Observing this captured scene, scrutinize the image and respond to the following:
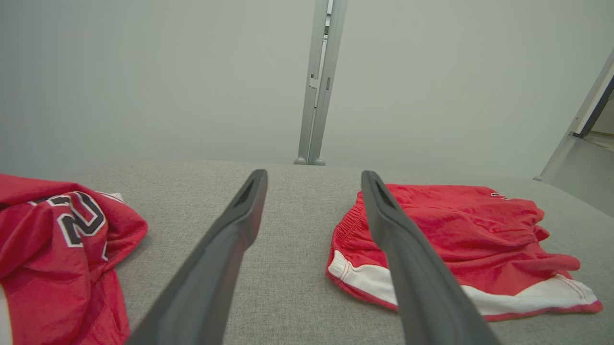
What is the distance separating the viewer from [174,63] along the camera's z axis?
24.09 inches

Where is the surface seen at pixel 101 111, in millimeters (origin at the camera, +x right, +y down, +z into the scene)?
(-577, -150, 644)

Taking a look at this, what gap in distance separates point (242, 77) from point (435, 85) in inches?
22.81

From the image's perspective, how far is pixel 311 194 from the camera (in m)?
0.36

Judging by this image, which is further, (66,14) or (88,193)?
(66,14)

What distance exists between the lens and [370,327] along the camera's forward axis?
0.20 metres

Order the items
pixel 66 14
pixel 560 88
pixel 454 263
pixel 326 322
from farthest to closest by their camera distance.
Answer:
pixel 560 88 → pixel 66 14 → pixel 454 263 → pixel 326 322

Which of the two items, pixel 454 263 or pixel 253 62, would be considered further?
pixel 253 62

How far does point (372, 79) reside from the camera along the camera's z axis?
2.260 ft

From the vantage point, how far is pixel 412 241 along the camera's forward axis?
70mm

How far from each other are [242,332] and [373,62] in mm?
689

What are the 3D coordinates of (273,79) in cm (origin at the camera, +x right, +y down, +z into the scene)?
(-9.2, -24.1, 66.0)

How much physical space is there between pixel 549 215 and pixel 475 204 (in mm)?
230

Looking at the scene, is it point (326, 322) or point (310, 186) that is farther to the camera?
point (310, 186)

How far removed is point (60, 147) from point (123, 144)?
7.52 inches

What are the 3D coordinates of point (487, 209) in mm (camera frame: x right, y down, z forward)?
(239, 60, 303)

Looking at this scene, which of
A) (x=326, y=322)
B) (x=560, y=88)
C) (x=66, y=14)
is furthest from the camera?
(x=560, y=88)

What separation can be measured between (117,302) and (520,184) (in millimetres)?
747

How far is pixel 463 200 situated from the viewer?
1.097 ft

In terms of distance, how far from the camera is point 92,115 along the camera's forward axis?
0.65m

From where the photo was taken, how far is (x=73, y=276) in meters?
0.16

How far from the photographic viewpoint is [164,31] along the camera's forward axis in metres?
0.58

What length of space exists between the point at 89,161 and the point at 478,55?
1234mm
